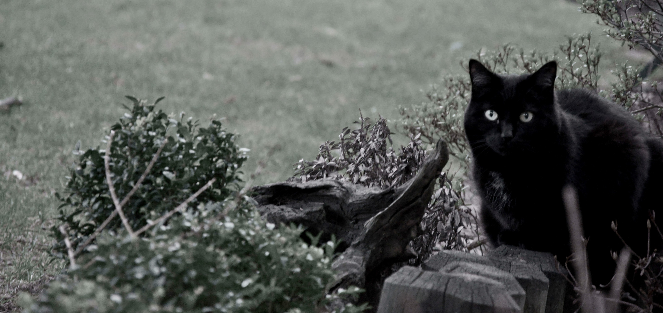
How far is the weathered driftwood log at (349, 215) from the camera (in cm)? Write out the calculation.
Edges: (257, 207), (448, 159)
Actual size ≈ 22.2 cm
Size in the image = √((448 − 257)² + (207 − 159)²) = 197 px
Focal length ≈ 5280 px
Depth = focal length × actual size ÷ size in the image = 5280 × 22.2 ÷ 197 = 595.0 cm
